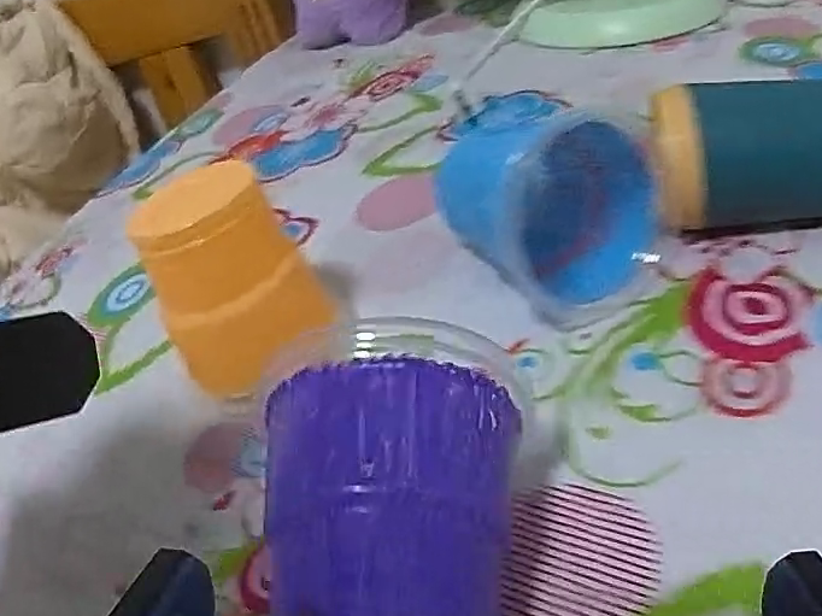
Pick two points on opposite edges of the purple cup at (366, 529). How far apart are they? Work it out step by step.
Real size ≈ 5.5 cm
Opposite edges: (265, 529), (509, 529)
Size in the image = 509 - 265 = 244 px
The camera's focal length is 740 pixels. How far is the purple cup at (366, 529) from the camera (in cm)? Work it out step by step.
Distance from the camera = focal length * real size / size in the image = 740 * 5.5 / 244 = 16.7 cm
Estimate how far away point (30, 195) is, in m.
0.757
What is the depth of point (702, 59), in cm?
44.6
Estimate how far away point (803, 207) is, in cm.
27.7
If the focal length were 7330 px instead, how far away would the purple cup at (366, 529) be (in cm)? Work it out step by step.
Distance from the camera = focal length * real size / size in the image = 7330 * 5.5 / 244 = 165.2 cm
